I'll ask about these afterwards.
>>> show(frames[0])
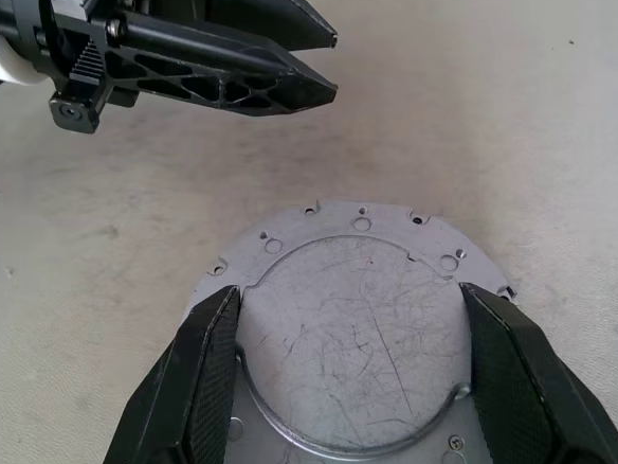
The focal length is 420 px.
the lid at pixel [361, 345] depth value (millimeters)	97
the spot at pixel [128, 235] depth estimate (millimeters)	176
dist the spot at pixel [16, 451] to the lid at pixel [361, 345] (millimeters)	117
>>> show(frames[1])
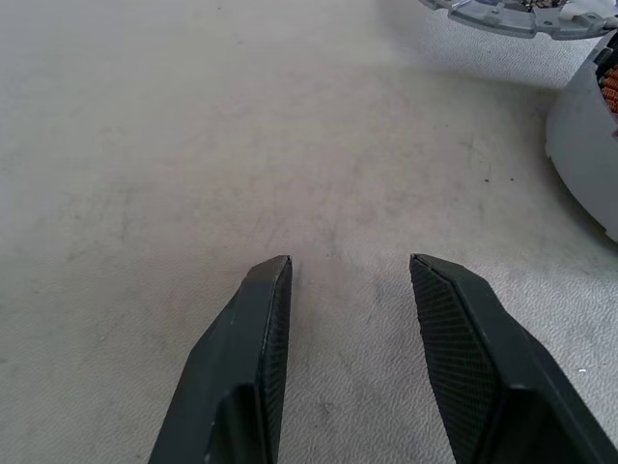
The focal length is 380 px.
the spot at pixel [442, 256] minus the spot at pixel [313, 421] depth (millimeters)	24
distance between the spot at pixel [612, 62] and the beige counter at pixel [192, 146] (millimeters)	143
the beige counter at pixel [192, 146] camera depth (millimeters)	126
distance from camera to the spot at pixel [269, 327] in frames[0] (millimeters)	101
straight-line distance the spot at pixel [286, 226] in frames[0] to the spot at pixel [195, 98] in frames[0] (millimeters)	49
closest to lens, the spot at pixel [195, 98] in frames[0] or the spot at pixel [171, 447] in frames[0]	spot at pixel [171, 447] in frames[0]
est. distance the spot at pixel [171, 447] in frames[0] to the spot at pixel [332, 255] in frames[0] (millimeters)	63
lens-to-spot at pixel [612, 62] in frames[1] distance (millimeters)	126
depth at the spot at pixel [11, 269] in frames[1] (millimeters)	101
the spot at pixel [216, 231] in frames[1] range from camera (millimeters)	111
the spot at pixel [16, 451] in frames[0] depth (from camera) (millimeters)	129
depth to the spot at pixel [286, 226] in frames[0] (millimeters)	119
